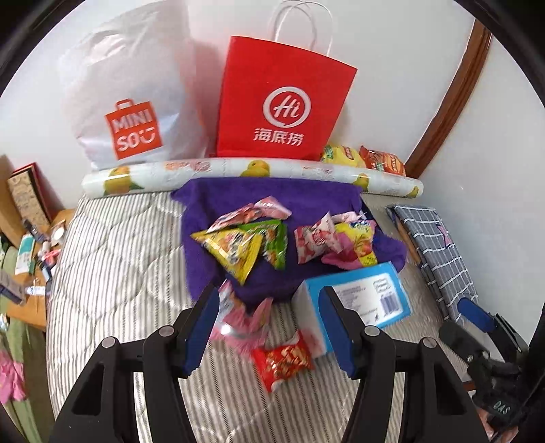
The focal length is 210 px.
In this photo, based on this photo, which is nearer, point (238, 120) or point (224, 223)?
point (224, 223)

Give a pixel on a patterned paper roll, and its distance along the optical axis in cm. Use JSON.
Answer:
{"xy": [252, 170], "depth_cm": 35.0}

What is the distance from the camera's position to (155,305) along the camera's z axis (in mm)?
227

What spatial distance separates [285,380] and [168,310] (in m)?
0.17

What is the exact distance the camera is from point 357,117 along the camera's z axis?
47.0 centimetres

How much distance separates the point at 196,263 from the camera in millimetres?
234

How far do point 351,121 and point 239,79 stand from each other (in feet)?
1.17

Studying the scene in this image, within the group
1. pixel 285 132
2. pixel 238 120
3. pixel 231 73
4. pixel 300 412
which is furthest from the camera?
pixel 285 132

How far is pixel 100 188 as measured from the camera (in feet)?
0.89

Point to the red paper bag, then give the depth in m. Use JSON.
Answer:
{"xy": [279, 102], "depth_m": 0.307}

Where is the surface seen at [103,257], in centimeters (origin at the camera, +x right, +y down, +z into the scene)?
(-24.7, 3.1, 24.0)

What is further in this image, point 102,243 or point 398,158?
point 398,158

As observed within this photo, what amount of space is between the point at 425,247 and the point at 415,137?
45.5 centimetres

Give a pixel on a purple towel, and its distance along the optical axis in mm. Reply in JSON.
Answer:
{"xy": [218, 204], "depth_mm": 341}

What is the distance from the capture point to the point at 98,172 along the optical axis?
26.6 centimetres

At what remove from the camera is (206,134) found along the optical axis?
1.176 feet

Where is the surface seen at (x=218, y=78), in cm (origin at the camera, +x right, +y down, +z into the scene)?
(-10.1, -32.2, 32.6)

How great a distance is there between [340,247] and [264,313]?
14.8 cm

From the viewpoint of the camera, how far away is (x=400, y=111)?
45.7 cm

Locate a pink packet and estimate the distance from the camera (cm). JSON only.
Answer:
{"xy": [235, 320], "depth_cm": 19.0}

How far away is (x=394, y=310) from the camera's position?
229 mm
